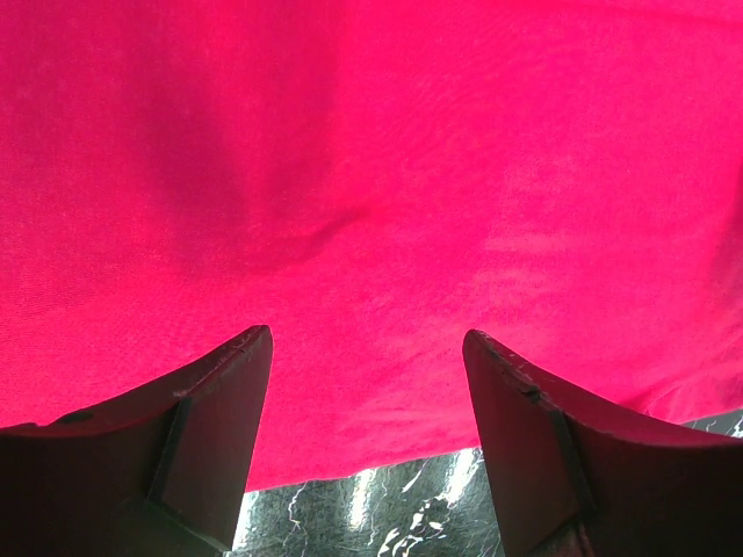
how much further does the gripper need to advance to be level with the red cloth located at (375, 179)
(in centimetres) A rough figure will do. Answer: Close to 6 cm.
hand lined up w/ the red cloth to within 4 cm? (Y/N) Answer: Y
